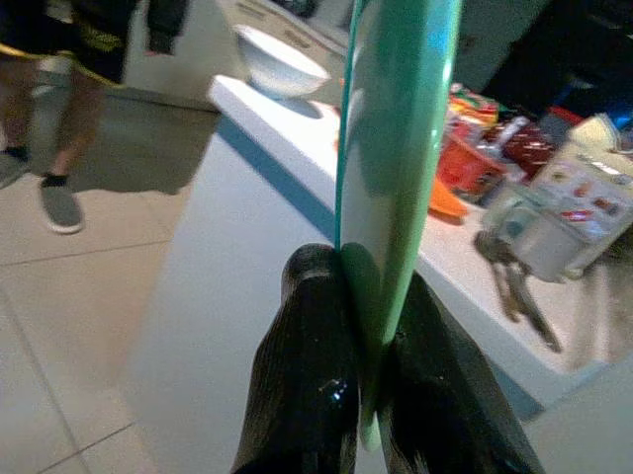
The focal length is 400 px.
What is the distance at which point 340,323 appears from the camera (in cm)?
6.5

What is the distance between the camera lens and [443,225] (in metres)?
0.532

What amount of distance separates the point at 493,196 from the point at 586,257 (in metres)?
0.192

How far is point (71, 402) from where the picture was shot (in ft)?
2.844

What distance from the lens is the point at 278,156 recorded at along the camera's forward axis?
1.730 ft

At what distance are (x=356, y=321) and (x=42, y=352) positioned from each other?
108.8 cm

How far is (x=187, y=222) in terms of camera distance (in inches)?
27.05

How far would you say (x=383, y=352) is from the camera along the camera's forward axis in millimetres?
66

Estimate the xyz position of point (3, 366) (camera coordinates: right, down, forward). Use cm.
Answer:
(-67.5, 29.3, 85.8)

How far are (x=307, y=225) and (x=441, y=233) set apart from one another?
173 mm

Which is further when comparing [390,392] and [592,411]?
[592,411]

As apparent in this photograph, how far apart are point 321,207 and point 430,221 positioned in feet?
0.478

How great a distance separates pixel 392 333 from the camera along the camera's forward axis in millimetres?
65

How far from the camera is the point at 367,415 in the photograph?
0.239 feet

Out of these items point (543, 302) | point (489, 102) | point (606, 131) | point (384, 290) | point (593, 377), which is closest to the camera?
point (384, 290)

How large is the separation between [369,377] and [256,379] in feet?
0.065

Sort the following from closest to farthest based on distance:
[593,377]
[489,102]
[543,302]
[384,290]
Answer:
1. [384,290]
2. [593,377]
3. [543,302]
4. [489,102]

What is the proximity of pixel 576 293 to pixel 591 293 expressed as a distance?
2.8cm

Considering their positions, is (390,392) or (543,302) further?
(543,302)

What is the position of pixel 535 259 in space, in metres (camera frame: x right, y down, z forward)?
(0.318, 0.040, 0.573)

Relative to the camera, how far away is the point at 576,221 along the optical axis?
0.641 metres

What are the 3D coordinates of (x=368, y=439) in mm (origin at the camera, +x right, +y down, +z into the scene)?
(10, 39, 74)

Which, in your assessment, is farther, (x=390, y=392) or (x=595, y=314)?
(x=595, y=314)
